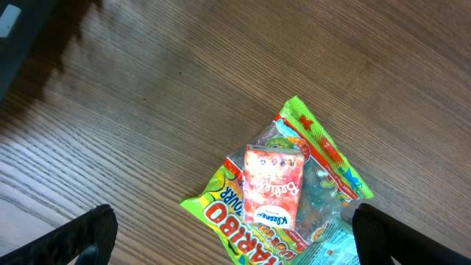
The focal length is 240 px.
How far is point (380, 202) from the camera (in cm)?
28.3
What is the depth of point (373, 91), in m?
0.262
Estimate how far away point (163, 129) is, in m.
0.252
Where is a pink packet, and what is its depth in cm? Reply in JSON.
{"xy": [274, 165], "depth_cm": 20.7}
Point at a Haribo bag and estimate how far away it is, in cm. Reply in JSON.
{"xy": [259, 244], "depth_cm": 24.9}
